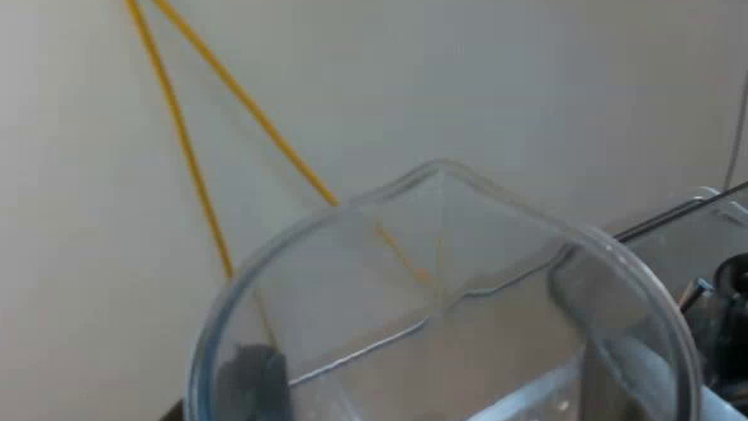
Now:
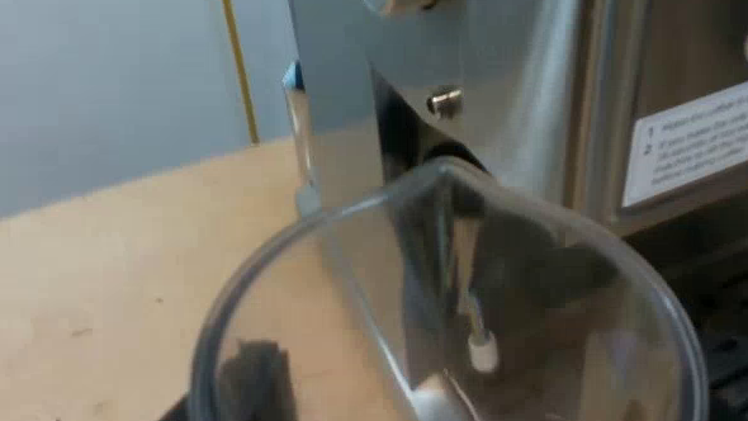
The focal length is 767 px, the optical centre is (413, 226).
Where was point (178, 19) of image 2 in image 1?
[190, 294]
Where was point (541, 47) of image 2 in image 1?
out of view
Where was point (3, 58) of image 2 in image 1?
[24, 360]
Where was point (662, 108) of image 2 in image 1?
out of view
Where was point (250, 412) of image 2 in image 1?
on the gripper
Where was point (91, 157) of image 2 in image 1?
out of view
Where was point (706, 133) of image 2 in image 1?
out of view
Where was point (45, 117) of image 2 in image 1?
[67, 401]
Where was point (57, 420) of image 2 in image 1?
out of view
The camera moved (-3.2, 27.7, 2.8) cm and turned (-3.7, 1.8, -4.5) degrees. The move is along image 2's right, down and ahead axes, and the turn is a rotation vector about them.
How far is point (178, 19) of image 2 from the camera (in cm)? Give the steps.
Match in image 1: (190, 294)
Lens distortion: small
Without the rotation = (190, 294) rotated by (3.7, -1.8, 4.5) degrees = (162, 226)
Disparity in y = 226 − 19 = 207 px
Pixels from centre = 226 − 226 = 0 px
Depth = (focal length × move down − pixels from centre × move ahead) / disparity = (767 × 27.7 − 0 × 2.8) / 207 = (21245.9 − 0) / 207 = 21245.9 / 207 = 102.6 cm
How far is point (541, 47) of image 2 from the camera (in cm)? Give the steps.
Match in image 1: out of view, so can't triangulate
Estimated depth ≈ 16.8 cm
